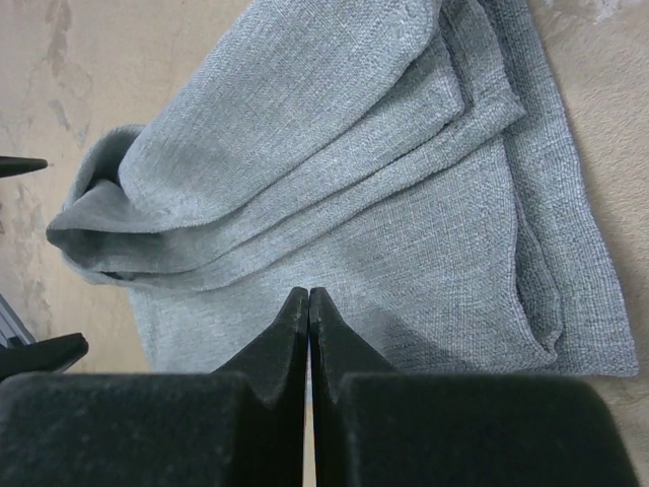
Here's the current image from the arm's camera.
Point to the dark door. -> not found
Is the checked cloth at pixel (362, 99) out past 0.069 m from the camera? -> not in view
which one closer to camera, the napkin at pixel (404, 203) or the point at (281, 260)? -> the napkin at pixel (404, 203)
